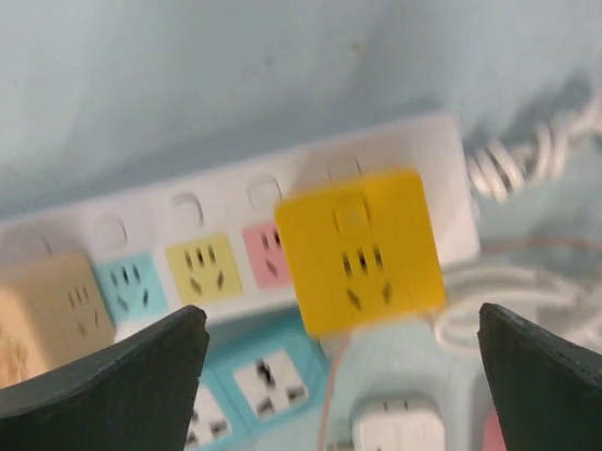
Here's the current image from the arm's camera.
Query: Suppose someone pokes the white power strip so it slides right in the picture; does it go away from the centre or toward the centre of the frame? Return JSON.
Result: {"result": "toward the centre"}
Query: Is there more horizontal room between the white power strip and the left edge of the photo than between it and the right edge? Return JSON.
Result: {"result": "no"}
